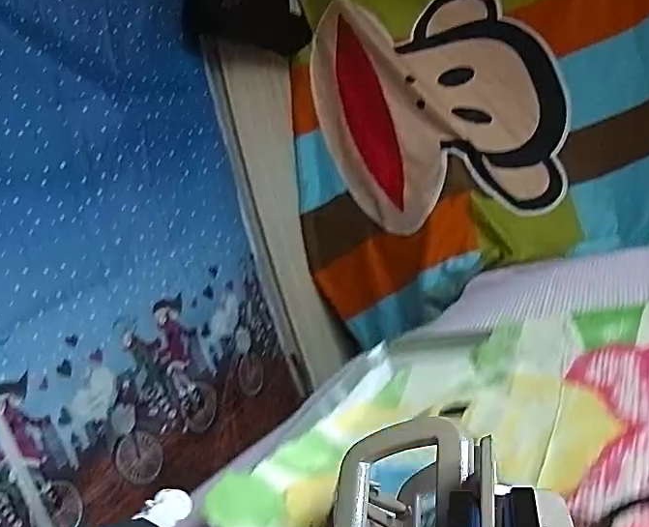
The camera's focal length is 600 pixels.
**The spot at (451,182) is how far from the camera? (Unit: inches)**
55.4

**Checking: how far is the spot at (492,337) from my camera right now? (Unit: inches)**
17.5

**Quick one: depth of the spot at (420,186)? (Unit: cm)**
143.3

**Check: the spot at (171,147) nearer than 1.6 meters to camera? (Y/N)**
Y.

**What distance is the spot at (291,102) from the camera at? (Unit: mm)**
1640

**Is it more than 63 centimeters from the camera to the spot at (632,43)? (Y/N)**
Y.

